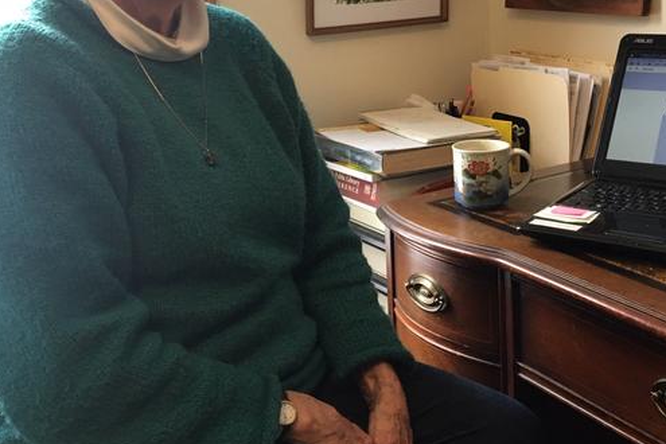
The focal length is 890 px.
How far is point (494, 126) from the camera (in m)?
1.74
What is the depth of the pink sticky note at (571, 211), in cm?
123.5
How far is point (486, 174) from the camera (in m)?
1.37
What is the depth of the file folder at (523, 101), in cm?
177.1
